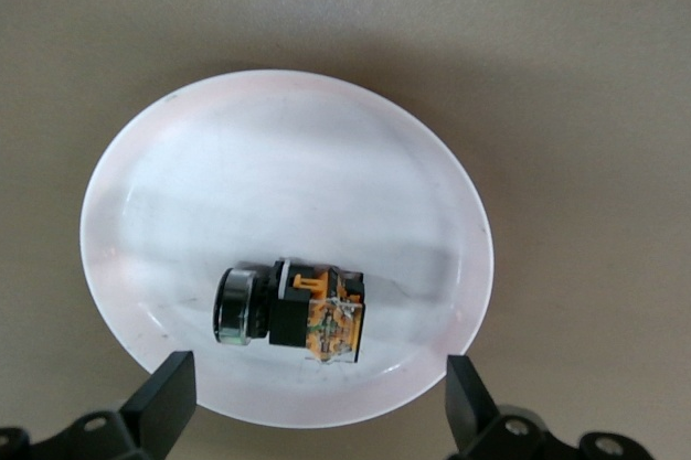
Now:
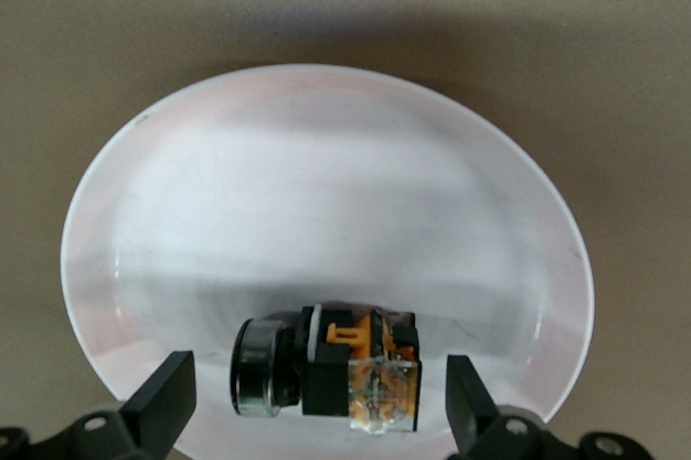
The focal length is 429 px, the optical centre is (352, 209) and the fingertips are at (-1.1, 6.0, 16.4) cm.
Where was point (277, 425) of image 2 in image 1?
[248, 353]
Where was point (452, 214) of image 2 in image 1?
[397, 195]
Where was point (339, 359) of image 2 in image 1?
[302, 298]
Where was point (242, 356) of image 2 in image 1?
[224, 295]
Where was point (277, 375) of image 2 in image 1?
[252, 311]
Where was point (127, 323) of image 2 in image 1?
[128, 263]
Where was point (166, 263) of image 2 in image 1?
[165, 216]
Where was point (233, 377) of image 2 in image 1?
[216, 311]
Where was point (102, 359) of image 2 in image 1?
[104, 297]
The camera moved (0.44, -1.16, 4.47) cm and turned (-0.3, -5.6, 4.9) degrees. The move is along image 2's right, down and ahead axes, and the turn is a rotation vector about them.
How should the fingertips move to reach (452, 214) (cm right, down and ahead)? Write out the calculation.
In image 1: (397, 195)
Lens distortion: small
Corrected for the turn = (397, 195) rotated by (0.3, 5.6, -4.9) degrees = (438, 187)
Disparity in y = 187 - 214 = -27 px
Pixels from centre = 187 - 209 = -22 px
Depth = (focal length · move down - pixels from centre · move ahead) / disparity = (429 · (-1.16) - (-22) · 4.47) / (-27) = (-497.64 - (-98.34)) / (-27) = -399.3 / (-27) = 14.8 cm
Right of the camera = (x - centre x) · depth / focal length = (452 - 352) · 14.8 / 429 = 3.4 cm
Down from the camera = (y - centre y) · depth / focal length = (214 - 209) · 14.8 / 429 = 0.2 cm
From the fingertips = (right, down, depth) - fingertips = (3.4, 0.2, 14.8) - (-1.1, 6.0, 16.4) = (4.5, -5.8, -1.6) cm
Between the fingers? no
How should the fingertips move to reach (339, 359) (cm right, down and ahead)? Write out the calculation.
In image 1: (302, 298)
Lens distortion: small
Corrected for the turn = (302, 298) rotated by (0.3, 5.6, -4.9) degrees = (352, 297)
Disparity in y = 297 - 359 = -62 px
Pixels from centre = 297 - 209 = 88 px
Depth = (focal length · move down - pixels from centre · move ahead) / disparity = (429 · (-1.16) - 88 · 4.47) / (-62) = (-497.64 - 393.36) / (-62) = -891 / (-62) = 14.4 cm
Right of the camera = (x - centre x) · depth / focal length = (339 - 352) · 14.4 / 429 = -0.4 cm
Down from the camera = (y - centre y) · depth / focal length = (359 - 209) · 14.4 / 429 = 5.0 cm
From the fingertips = (right, down, depth) - fingertips = (-0.4, 5.0, 14.4) - (-1.1, 6.0, 16.4) = (0.7, -1.0, -2.0) cm
Between the fingers? maybe
